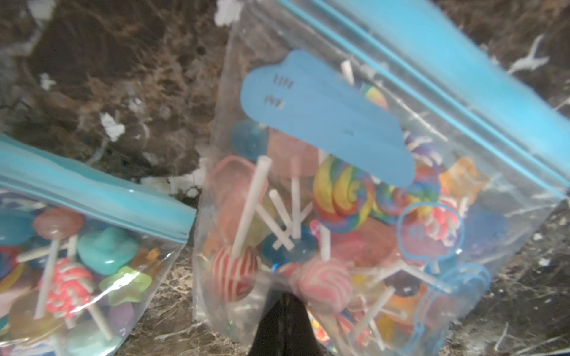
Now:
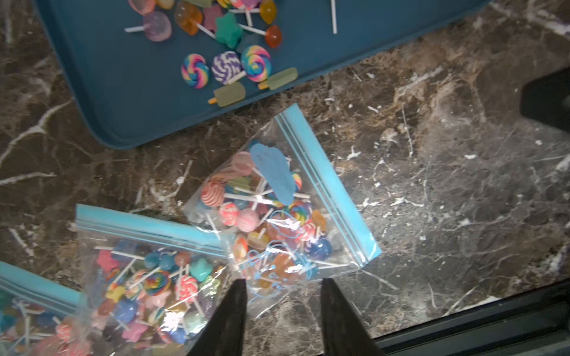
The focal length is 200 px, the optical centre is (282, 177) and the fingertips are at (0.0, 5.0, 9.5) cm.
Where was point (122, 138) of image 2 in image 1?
out of view
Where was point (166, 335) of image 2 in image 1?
out of view
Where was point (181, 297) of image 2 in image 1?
[51, 307]
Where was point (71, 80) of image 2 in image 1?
out of view
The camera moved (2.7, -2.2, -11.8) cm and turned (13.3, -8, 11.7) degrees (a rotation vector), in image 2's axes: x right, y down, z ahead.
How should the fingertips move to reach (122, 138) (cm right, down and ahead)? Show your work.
In image 1: out of view, so can't triangulate
Depth: about 19.7 cm
Right of the camera: about -15.8 cm
Down from the camera: about -3.6 cm
From the fingertips = (right, down, depth) - fingertips = (-15.8, -3.6, 19.7) - (0.0, 5.0, 9.5) = (-15.8, -8.6, 10.2) cm
Between the fingers? no
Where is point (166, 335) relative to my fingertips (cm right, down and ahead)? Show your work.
In image 1: out of view, so can't triangulate
Depth: about 20.4 cm
Right of the camera: about -11.9 cm
Down from the camera: about 15.2 cm
From the fingertips = (right, down, depth) - fingertips = (-11.9, 15.2, 20.4) - (0.0, 5.0, 9.5) = (-11.9, 10.2, 10.9) cm
Between the fingers? no
